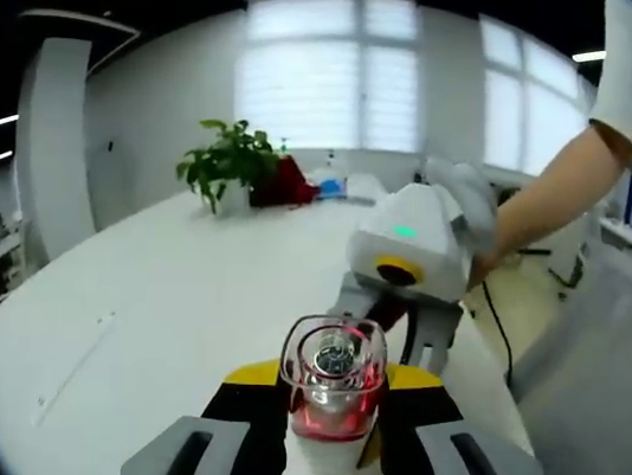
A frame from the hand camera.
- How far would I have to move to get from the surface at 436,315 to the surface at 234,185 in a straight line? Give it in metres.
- The distance of the surface at 436,315 from the surface at 234,185 is about 0.80m.
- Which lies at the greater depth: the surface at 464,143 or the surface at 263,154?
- Of the surface at 464,143 and the surface at 263,154, the more remote from the camera is the surface at 464,143.
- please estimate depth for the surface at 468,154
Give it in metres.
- In this image, the depth of the surface at 468,154 is roughly 2.10m.
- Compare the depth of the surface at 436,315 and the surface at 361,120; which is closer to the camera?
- Checking the surface at 436,315 against the surface at 361,120, the one with less depth is the surface at 436,315.
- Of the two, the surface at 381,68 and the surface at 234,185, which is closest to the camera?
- Comparing the surface at 381,68 and the surface at 234,185, the smaller distance from the camera belongs to the surface at 234,185.
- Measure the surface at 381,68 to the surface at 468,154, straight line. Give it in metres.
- As the crow flies, the surface at 381,68 to the surface at 468,154 is 1.20m.
